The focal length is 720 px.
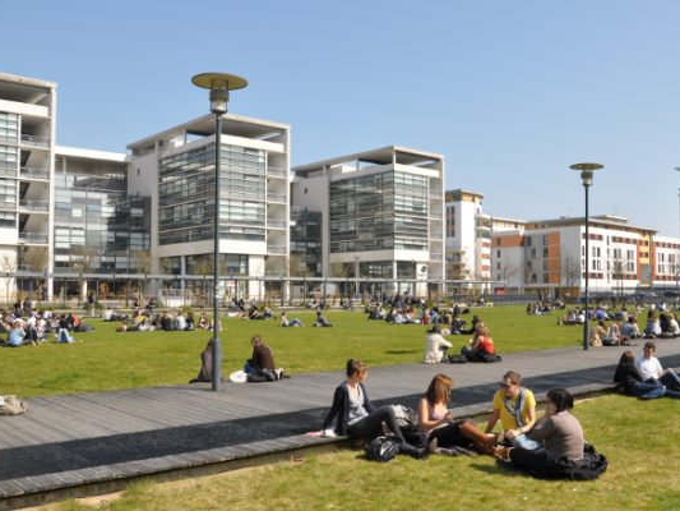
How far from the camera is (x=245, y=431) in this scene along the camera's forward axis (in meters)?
9.87

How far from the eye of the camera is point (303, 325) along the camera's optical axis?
40.1 m

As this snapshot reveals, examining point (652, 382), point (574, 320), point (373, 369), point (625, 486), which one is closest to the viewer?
point (625, 486)

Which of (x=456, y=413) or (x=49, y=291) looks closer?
(x=456, y=413)

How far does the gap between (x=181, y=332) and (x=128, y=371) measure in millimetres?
15951

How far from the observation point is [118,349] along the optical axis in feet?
80.4

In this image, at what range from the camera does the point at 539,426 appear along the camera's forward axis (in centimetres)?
847

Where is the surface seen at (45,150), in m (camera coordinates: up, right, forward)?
(11.03, -30.88, 76.56)

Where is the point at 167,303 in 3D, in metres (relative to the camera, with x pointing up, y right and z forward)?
(-4.91, -17.62, 74.40)

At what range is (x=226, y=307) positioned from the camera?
67927 mm

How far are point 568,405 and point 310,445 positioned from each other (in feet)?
10.4

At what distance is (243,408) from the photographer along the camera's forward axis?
1194 centimetres

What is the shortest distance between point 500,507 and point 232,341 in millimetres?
22005

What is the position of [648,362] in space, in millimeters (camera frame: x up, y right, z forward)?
(-2094, 6067, 13974)

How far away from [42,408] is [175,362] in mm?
8540

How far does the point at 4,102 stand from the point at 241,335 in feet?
177

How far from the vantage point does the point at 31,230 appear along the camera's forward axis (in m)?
78.4

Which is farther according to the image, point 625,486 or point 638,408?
point 638,408

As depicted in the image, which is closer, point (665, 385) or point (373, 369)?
point (665, 385)

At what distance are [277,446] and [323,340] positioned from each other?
1967cm

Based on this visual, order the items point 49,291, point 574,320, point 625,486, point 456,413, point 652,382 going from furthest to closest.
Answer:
point 49,291
point 574,320
point 652,382
point 456,413
point 625,486

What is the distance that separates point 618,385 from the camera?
548 inches

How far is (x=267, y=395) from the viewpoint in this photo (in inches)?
526
